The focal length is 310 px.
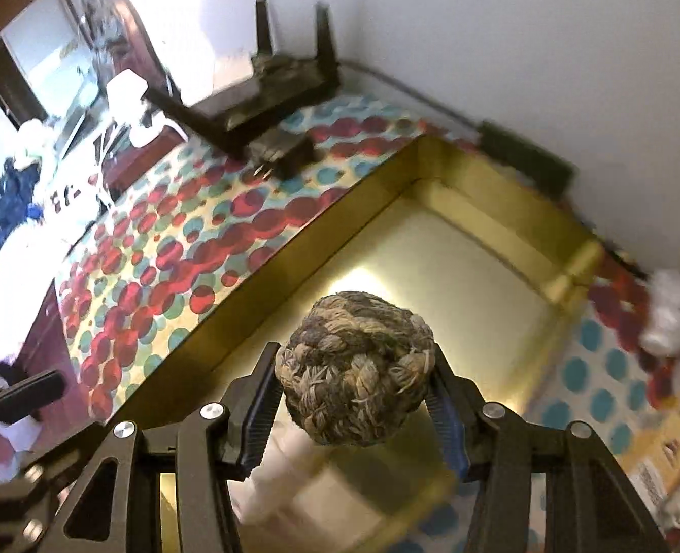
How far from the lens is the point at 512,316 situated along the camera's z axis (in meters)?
0.18

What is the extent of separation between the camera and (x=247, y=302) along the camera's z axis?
183 mm

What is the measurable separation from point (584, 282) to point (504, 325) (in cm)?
6.1

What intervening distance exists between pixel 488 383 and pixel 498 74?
24.2cm

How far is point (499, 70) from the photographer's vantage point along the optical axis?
0.19 meters

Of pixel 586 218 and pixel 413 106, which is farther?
pixel 413 106

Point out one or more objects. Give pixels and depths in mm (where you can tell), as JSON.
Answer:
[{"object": "braided rope ball", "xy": [355, 367]}, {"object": "gold tray", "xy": [496, 190], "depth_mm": 194}]

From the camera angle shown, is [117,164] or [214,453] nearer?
[214,453]

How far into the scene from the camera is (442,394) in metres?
0.09

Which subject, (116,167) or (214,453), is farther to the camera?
(116,167)

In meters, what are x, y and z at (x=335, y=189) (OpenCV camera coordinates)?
(-0.004, -0.075, 0.261)

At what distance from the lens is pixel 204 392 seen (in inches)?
7.60

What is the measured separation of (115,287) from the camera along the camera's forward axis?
256 millimetres

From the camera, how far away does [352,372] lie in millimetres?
91

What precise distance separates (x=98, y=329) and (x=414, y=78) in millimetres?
406

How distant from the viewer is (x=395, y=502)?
14.7cm

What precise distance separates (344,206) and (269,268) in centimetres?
6.1

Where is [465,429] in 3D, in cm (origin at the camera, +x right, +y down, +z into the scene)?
(3.2, 4.0, 7.0)
